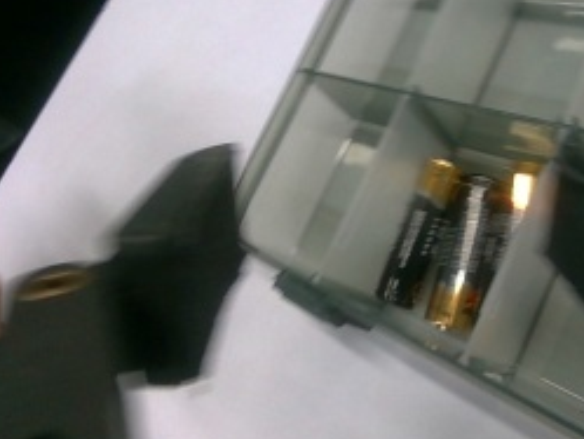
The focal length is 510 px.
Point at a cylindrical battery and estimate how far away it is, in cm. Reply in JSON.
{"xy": [397, 289], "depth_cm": 16.5}
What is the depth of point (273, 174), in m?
0.183
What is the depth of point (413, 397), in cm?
16.2
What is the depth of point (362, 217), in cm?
15.2
